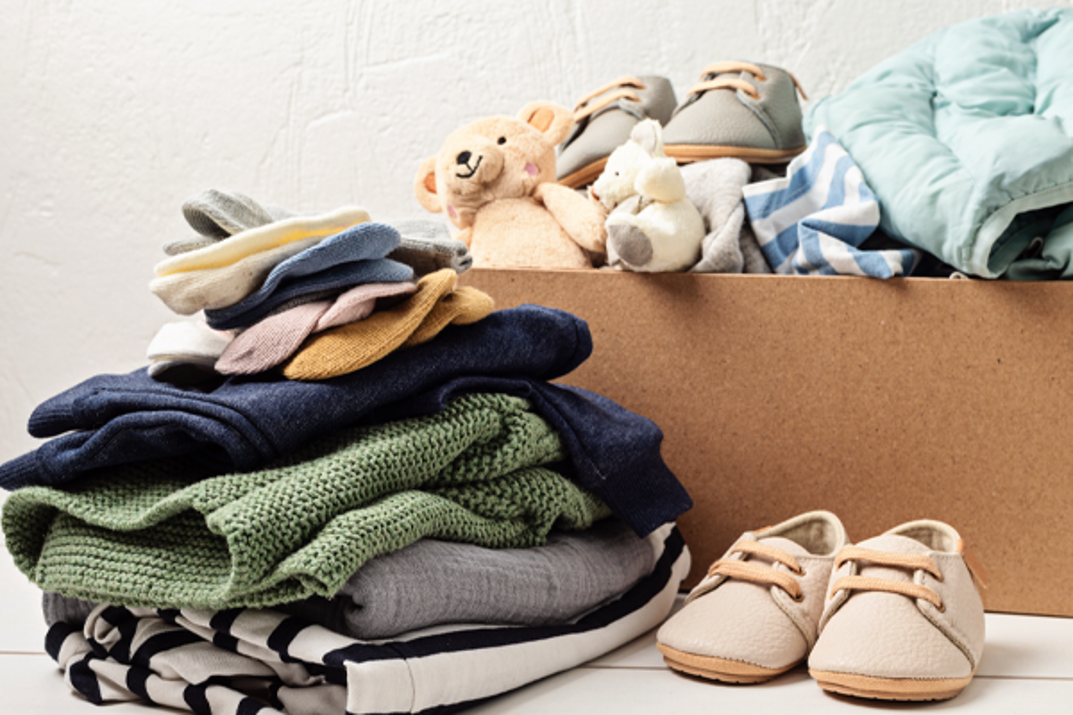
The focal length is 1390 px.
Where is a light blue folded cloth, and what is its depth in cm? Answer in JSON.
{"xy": [321, 272], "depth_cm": 57.6}
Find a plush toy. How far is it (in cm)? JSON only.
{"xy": [514, 193], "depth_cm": 76.5}
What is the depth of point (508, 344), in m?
0.613
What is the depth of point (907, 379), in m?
0.698
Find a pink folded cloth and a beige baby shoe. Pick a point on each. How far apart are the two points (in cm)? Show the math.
Pink folded cloth: pixel (301, 328), depth ≈ 55.7 cm
Beige baby shoe: pixel (757, 603), depth ≈ 59.0 cm
Difference in the image plane ≈ 22.1 cm
Depth difference = 59.0 − 55.7 = 3.3 cm
Distance = √(difference in the image plane² + depth difference²) = √(22.1² + 3.3²) = 22.3 cm
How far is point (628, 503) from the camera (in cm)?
63.3
